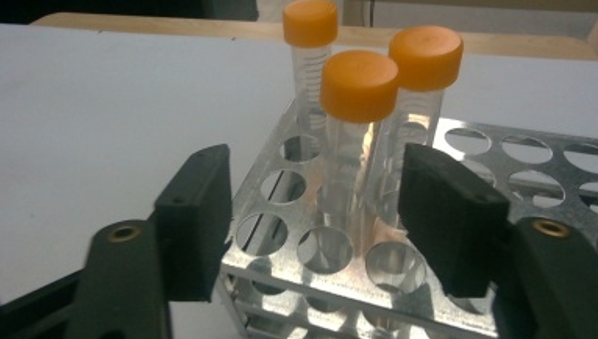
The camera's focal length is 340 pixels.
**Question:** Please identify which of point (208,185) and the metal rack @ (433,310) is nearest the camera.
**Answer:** Point (208,185).

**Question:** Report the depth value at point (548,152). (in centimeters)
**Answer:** Approx. 14.4 centimeters.

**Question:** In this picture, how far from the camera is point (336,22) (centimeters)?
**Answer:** Approx. 12.9 centimeters.

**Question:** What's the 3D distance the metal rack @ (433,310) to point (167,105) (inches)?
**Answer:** Approx. 11.5 inches.

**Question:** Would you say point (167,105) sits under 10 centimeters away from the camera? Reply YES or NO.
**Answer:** NO.

